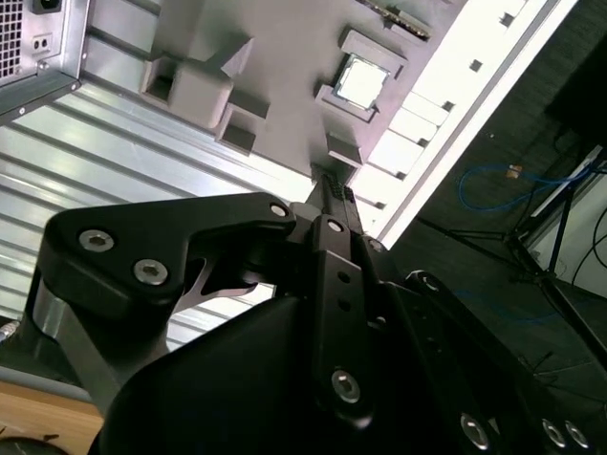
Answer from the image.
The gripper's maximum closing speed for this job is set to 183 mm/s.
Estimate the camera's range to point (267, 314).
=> 8.2 centimetres.
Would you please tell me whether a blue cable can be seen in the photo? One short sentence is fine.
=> Yes, a blue cable can be seen on the right.
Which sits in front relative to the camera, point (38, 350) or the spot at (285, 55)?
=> Point (38, 350).
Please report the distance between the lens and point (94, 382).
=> 6.9 centimetres.
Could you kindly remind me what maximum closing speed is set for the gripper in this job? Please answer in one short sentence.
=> The gripper's maximum closing speed is set to 183 mm/s.
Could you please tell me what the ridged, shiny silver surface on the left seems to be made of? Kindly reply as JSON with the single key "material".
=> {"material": "metal"}
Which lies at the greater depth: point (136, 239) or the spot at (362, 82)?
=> The spot at (362, 82).
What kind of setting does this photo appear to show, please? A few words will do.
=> An indoor robotics workspace
